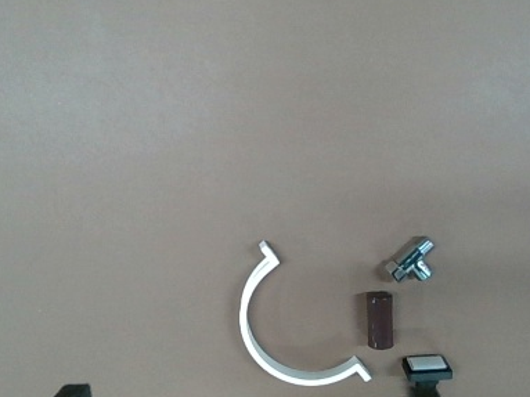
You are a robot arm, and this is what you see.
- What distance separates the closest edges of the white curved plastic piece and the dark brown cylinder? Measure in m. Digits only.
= 0.021
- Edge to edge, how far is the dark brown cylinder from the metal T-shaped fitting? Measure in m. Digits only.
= 0.016
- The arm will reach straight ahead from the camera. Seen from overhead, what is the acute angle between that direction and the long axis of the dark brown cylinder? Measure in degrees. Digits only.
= 1
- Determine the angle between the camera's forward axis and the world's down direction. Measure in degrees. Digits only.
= 6
